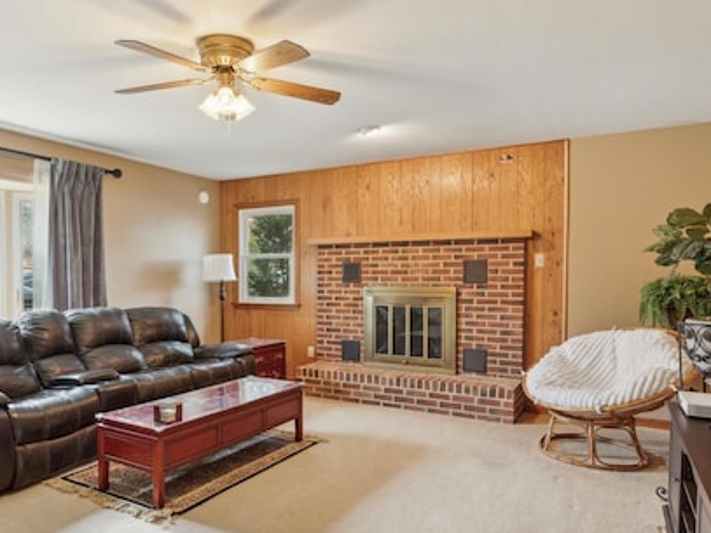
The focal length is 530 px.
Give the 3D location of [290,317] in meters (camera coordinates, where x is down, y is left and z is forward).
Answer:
(0.59, 0.77, 6.12)

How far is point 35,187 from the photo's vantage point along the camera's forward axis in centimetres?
431

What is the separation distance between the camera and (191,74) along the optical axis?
3096 millimetres

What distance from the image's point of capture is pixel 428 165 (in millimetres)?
5371

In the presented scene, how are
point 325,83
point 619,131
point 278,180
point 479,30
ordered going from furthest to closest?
point 278,180
point 619,131
point 325,83
point 479,30

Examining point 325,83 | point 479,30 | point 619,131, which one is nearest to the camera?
point 479,30

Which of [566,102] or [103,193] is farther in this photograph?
[103,193]

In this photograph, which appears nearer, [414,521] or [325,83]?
[414,521]

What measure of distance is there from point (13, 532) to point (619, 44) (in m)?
3.81

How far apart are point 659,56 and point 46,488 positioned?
4144 mm

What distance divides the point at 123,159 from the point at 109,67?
2465 mm

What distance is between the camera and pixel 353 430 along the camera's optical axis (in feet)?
13.6

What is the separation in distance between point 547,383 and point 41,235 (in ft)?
13.8

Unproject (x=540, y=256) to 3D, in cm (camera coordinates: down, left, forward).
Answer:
(-10, -165, 491)

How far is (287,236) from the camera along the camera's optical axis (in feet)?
20.3

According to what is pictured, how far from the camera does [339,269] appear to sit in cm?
573

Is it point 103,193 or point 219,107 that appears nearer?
point 219,107

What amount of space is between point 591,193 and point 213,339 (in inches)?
173

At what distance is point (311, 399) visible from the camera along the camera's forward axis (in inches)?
207

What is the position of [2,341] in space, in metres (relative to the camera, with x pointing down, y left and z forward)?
(0.51, 2.42, 3.44)

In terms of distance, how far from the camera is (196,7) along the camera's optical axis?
225cm

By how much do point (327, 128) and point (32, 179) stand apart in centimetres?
254

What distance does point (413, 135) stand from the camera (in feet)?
15.0
